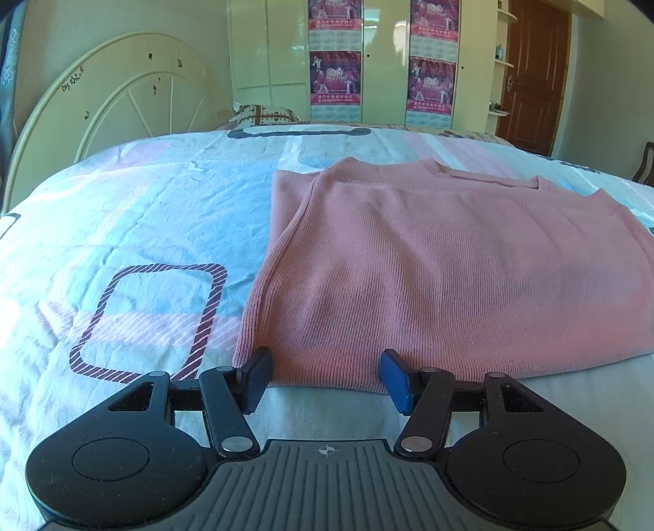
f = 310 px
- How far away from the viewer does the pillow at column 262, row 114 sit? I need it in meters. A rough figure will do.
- Its depth is about 1.40 m.
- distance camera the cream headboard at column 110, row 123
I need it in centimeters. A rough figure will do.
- 75 cm or so.
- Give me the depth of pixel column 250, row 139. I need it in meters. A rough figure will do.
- Its depth is about 0.45 m.
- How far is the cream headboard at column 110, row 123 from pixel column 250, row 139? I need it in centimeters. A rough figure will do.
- I get 76 cm.
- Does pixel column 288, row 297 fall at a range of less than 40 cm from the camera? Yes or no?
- yes
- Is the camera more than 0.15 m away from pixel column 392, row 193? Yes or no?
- yes
